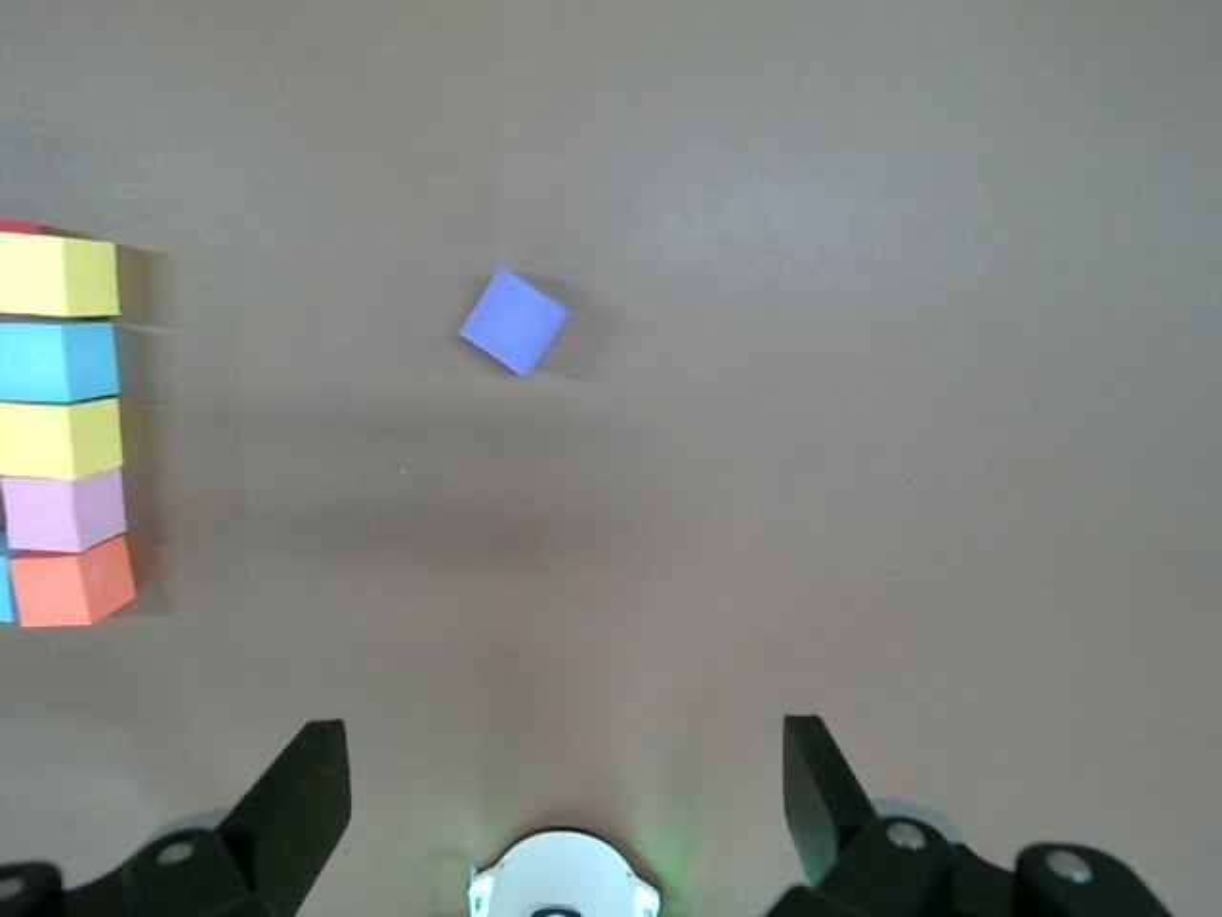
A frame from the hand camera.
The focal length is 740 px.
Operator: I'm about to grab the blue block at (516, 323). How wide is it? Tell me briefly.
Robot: 6.2 centimetres
